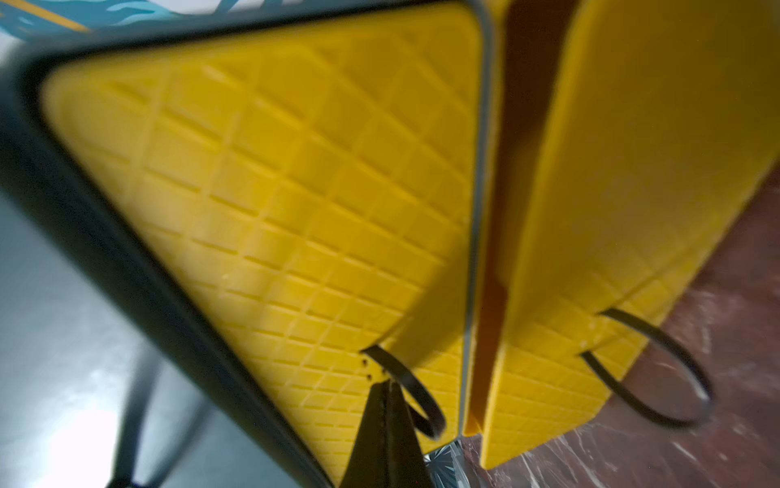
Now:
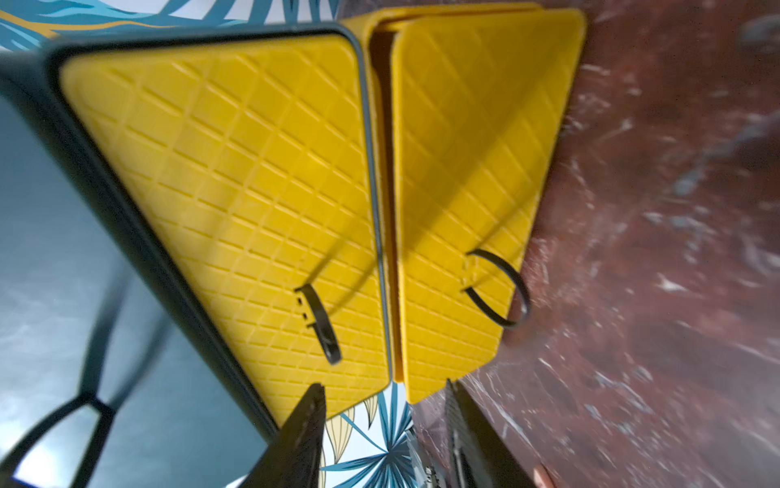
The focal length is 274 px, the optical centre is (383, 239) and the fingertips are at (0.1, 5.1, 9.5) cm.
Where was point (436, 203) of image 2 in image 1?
[576, 255]
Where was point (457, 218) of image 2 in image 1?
[599, 272]
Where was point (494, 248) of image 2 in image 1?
[634, 306]
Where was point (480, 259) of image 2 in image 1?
[611, 320]
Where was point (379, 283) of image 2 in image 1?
[463, 338]
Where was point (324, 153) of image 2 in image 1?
[415, 185]
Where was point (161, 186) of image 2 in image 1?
[195, 244]
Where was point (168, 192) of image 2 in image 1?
[205, 251]
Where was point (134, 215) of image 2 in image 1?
[163, 281]
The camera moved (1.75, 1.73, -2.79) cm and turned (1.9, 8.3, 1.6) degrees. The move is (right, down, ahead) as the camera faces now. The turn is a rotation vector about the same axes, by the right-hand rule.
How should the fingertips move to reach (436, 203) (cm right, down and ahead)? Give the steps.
Match in image 1: (576, 255)
Lens distortion: small
With the camera's turn undone = (576, 255) rotated by (-1.9, -8.3, -1.6) degrees = (523, 258)
Parallax in x = 523 − 436 = 87 px
Pixels from centre = 523 − 383 = 140 px
Depth = (focal length × move right − pixels from centre × move ahead) / parallax = (274 × 1.75 − 140 × (-2.79)) / 87 = (479.5 − (-390.6)) / 87 = 870.1 / 87 = 10.0 cm
Right of the camera = (x − centre x) × depth / focal length = (436 − 383) × 10.0 / 274 = 1.9 cm
Down from the camera = (y − centre y) × depth / focal length = (203 − 239) × 10.0 / 274 = -1.3 cm
Offset = (right, down, depth) − fingertips = (1.9, -1.3, 10.0) − (0.1, 5.1, 9.5) = (1.8, -6.4, 0.5) cm
Between the fingers? no
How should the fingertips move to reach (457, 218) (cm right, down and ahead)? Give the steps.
Match in image 1: (599, 272)
Lens distortion: small
With the camera's turn undone = (599, 272) rotated by (-1.9, -8.3, -1.6) degrees = (542, 273)
Parallax in x = 542 − 457 = 85 px
Pixels from centre = 542 − 383 = 159 px
Depth = (focal length × move right − pixels from centre × move ahead) / parallax = (274 × 1.75 − 159 × (-2.79)) / 85 = (479.5 − (-443.61)) / 85 = 923.11 / 85 = 10.9 cm
Right of the camera = (x − centre x) × depth / focal length = (457 − 383) × 10.9 / 274 = 2.9 cm
Down from the camera = (y − centre y) × depth / focal length = (218 − 239) × 10.9 / 274 = -0.8 cm
Offset = (right, down, depth) − fingertips = (2.9, -0.8, 10.9) − (0.1, 5.1, 9.5) = (2.8, -5.9, 1.4) cm
Between the fingers? no
